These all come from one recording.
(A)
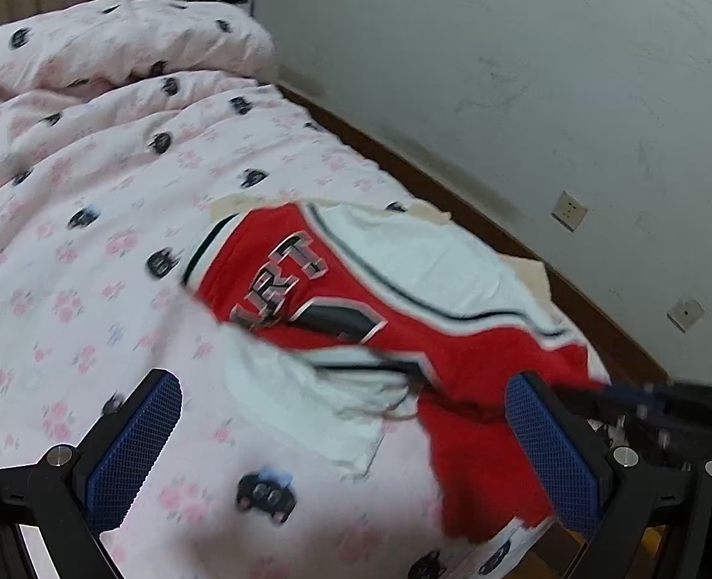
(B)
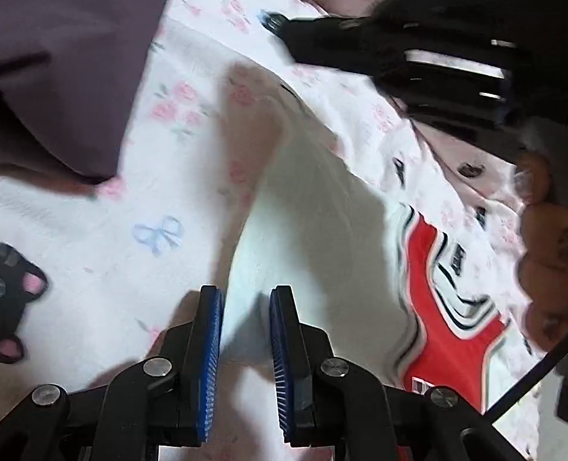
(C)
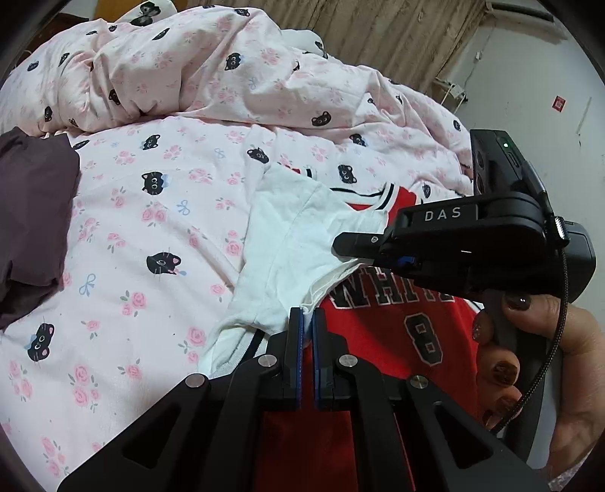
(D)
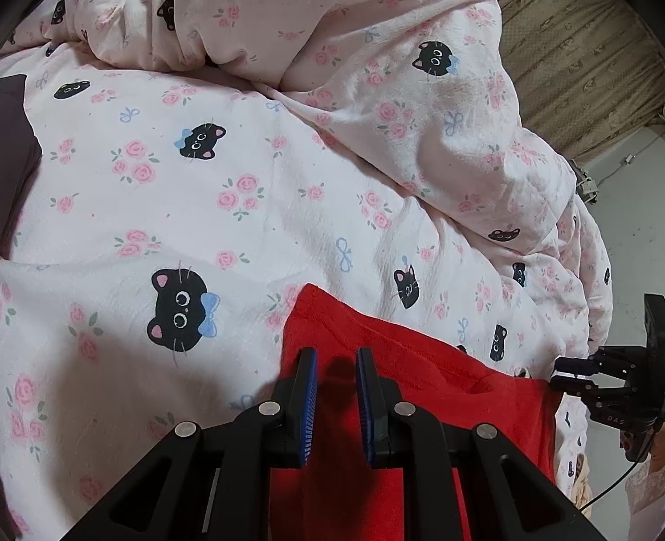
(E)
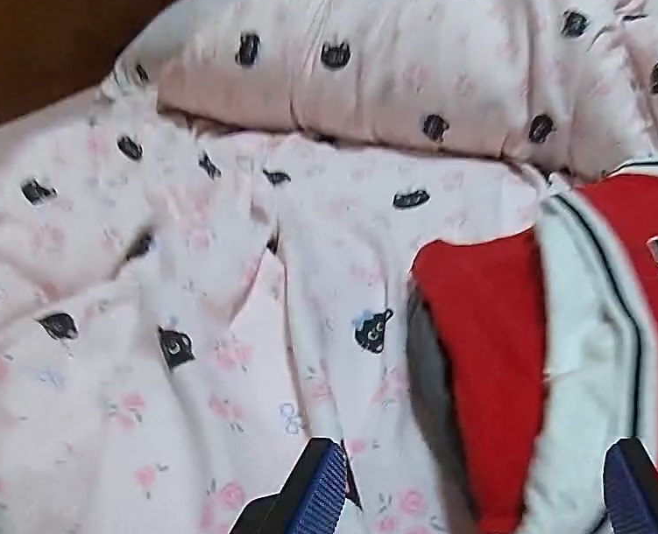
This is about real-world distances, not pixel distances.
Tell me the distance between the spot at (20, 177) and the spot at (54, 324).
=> About 6.2 inches.
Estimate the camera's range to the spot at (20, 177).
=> About 14.7 inches.
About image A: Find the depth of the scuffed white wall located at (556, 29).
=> About 25.3 inches.
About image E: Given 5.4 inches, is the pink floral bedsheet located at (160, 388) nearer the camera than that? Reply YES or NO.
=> NO.
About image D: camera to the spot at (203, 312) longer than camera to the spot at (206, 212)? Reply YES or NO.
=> NO.
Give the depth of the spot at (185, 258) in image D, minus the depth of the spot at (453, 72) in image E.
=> -13.5 inches.
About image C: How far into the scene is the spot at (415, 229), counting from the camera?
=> About 4.1 inches.
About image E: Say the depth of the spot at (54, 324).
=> About 11.3 inches.
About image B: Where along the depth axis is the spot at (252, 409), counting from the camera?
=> About 4.3 inches.
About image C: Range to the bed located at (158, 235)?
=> About 6.2 inches.
